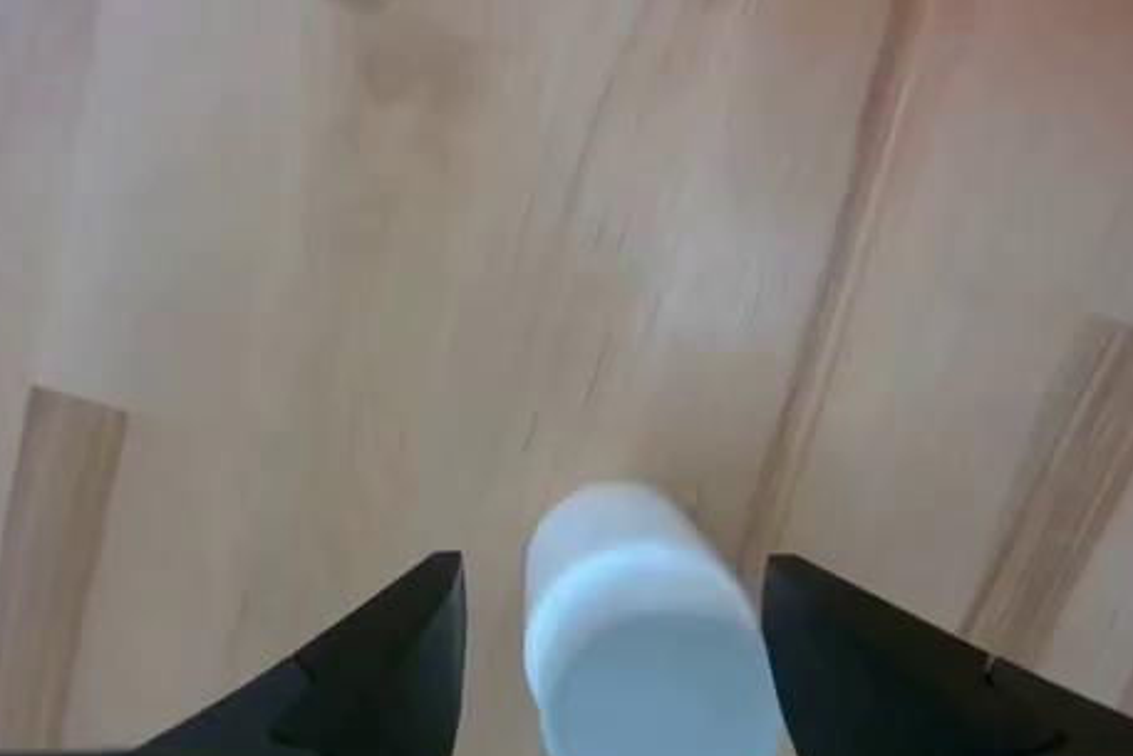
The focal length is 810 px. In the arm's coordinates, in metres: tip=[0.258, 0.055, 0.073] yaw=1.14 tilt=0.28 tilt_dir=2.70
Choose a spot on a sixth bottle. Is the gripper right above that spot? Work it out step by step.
Sixth bottle: at (650, 653)
Spot straight below the gripper: (614, 575)
Offset right in the image ≈ 0.006 m
Offset up in the image ≈ -0.010 m
Image right, in the arm's axes = (cos(yaw), sin(yaw)) = (cos(1.14), sin(1.14)) = (0.418, 0.909)
Image up, in the arm's axes = (-sin(yaw), cos(yaw)) = (-0.909, 0.418)
Move = offset right * image right + offset up * image up = 0.006 * (0.418, 0.909) + (-0.010) * (-0.909, 0.418) = (0.012, 0.001) m
New position = tip + move = (0.258, 0.055) + (0.012, 0.001) = (0.270, 0.056) m
Length of the move = sqrt(0.012^2 + 0.001^2) = 0.012 m
Lined up (within 0.02 m)? 0.012 < 0.02, so yes
